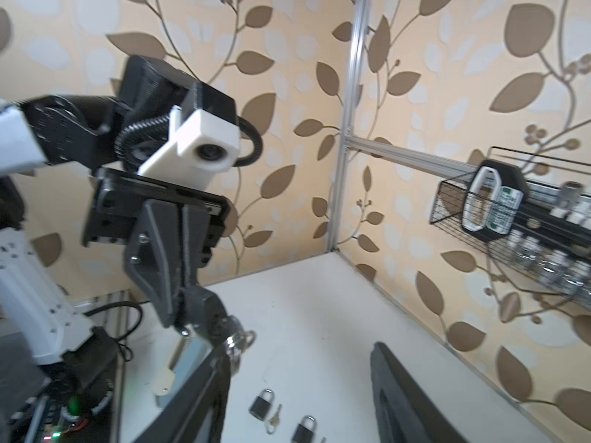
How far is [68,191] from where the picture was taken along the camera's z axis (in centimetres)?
60.2

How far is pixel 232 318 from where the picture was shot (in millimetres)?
133

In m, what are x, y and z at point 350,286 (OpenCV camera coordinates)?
(0.187, 0.204, 0.839)

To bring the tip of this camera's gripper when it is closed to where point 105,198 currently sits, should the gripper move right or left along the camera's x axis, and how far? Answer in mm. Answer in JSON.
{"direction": "left", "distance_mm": 131}

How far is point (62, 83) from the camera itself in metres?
0.529

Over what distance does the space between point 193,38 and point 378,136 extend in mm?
573

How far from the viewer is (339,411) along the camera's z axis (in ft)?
1.627

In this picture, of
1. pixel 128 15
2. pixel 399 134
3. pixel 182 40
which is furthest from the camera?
pixel 399 134

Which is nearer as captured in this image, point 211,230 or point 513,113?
point 211,230

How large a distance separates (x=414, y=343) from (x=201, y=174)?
2.221ft

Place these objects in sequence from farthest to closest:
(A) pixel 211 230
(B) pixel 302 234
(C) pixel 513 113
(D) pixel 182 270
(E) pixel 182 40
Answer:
1. (B) pixel 302 234
2. (E) pixel 182 40
3. (C) pixel 513 113
4. (A) pixel 211 230
5. (D) pixel 182 270

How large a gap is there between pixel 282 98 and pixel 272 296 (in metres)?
0.573

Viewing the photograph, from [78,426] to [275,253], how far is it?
64.3 centimetres

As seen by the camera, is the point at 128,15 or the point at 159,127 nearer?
the point at 159,127

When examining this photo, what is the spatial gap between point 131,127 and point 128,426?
1.701 feet

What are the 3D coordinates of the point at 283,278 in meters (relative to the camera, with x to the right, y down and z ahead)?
(-0.038, 0.180, 0.854)

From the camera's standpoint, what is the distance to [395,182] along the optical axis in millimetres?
749

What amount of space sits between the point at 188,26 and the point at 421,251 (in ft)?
2.659

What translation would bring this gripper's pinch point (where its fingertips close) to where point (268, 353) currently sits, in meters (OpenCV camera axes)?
(-0.064, 0.245, 0.505)

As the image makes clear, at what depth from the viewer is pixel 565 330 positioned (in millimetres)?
457

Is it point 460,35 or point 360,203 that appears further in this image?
point 360,203

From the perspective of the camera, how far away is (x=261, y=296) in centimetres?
76.6

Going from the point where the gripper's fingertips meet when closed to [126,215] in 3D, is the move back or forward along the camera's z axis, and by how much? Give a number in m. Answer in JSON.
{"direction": "forward", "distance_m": 0.089}

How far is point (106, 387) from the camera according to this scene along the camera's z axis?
1.595 ft

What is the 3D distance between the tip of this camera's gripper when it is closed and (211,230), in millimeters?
170

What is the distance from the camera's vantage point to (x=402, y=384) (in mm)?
73

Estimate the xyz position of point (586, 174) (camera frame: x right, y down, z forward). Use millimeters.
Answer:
(490, -75, 403)
